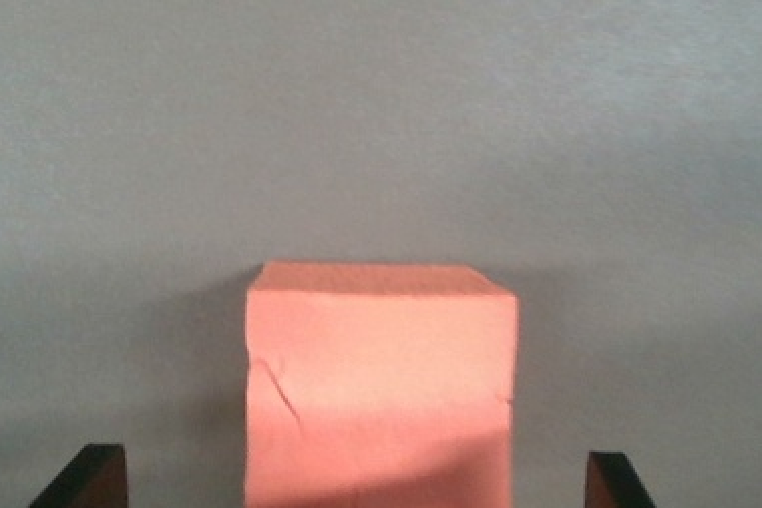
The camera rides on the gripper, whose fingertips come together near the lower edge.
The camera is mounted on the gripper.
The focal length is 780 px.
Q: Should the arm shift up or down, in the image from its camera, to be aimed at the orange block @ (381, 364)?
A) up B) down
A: A
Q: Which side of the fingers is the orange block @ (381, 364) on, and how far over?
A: Right by 0.5 cm
